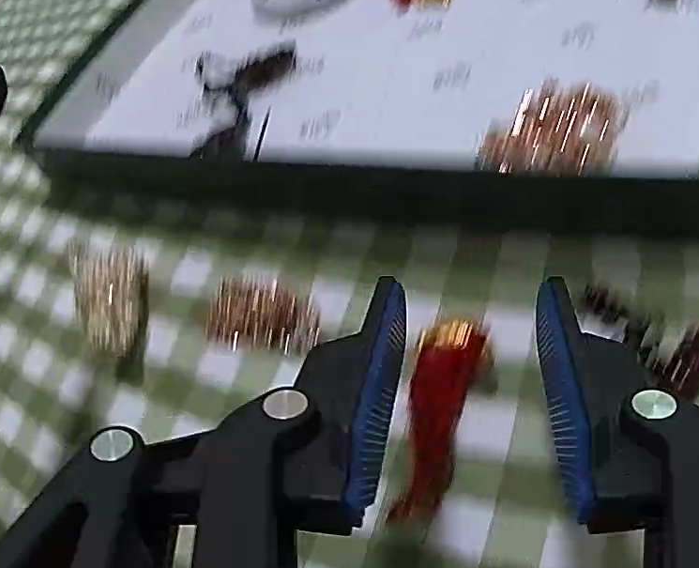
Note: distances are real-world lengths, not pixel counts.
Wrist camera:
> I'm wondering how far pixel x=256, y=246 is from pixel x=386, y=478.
9.8 cm
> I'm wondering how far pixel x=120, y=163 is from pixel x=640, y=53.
22.1 cm
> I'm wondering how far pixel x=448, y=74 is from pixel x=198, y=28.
17.5 cm
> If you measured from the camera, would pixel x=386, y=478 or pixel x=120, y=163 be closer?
Pixel x=386, y=478 is closest.
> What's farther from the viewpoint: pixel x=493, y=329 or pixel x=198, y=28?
The more distant is pixel x=198, y=28.
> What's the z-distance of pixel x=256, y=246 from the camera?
21.2 cm or so.
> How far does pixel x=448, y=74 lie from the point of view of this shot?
Pixel x=448, y=74 sits about 23.0 cm away.
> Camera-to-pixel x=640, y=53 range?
Depth: 20.3 cm.
